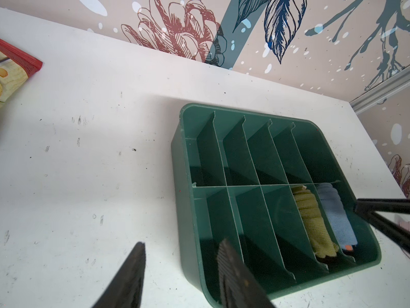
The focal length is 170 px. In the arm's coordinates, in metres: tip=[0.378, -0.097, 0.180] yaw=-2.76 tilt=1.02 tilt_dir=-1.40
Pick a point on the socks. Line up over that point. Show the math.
Socks: pixel (312, 221)
Spot straight below the gripper: (139, 254)
Offset right in the picture: about 0.238 m
Offset up in the picture: about 0.037 m
Picture right, in the arm's axes = (cos(yaw), sin(yaw)) = (cos(-2.76), sin(-2.76)) = (-0.928, -0.372)
Picture up, in the arm's axes = (-sin(yaw), cos(yaw)) = (0.372, -0.928)
Move = offset right * picture right + offset up * picture up = 0.238 * (-0.928, -0.372) + 0.037 * (0.372, -0.928) = (-0.207, -0.123) m
New position = tip + move = (0.378, -0.097) + (-0.207, -0.123) = (0.171, -0.220) m
Distance to move = sqrt((-0.207)^2 + (-0.123)^2) = 0.241 m
Lined up before moving (within 0.02 m)? 0.241 >= 0.02, so no
